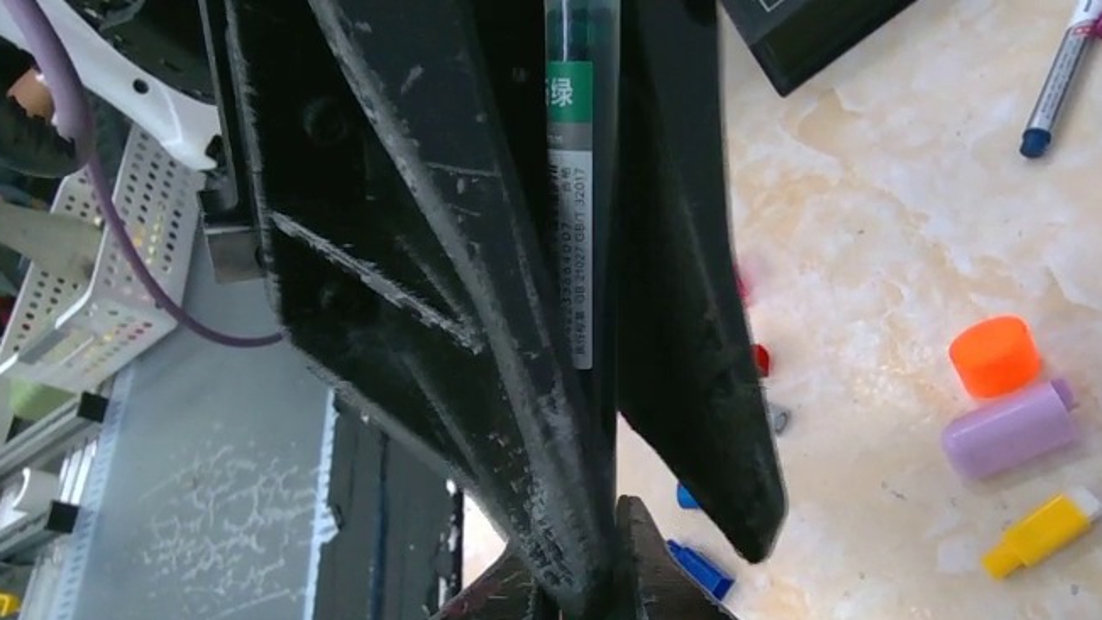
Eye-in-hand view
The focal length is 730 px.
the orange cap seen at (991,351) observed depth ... 24.9 cm
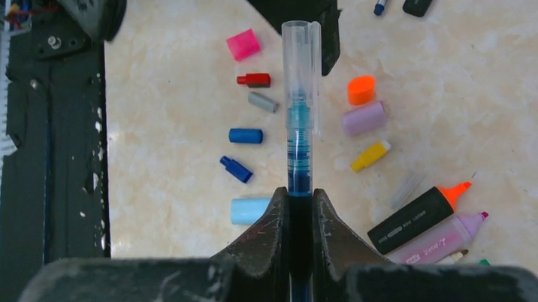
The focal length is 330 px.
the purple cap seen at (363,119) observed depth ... 29.9 cm
